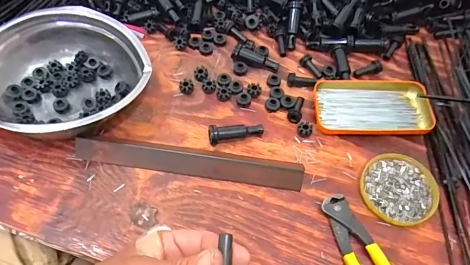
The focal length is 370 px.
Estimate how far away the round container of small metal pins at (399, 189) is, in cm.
41.3
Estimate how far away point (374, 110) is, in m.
0.465
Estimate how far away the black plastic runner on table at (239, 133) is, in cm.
44.6
